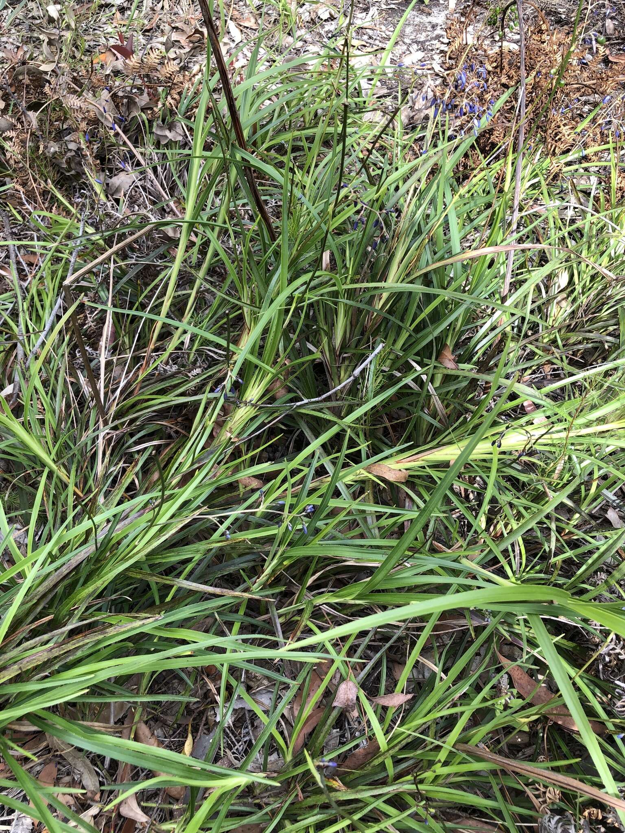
Question: Judging by the image, how wide do you think the brown dead leaf at pixel (543, 697) is (millimeters)?
Answer: Something like 21 millimetres.

Question: Need the brown dead leaf at pixel (543, 697)'s length. (Unit: millimeters)
Answer: 155 millimetres.

Question: Distance of the brown dead leaf at pixel (543, 697) from the lens (millimeters)?
Answer: 793 millimetres from the camera.

Question: What is the distance between the grey weathered stick at pixel (59, 298) and the brown dead leaf at pixel (543, 697), measured point to point (millimeters)?
Answer: 752 millimetres or so.

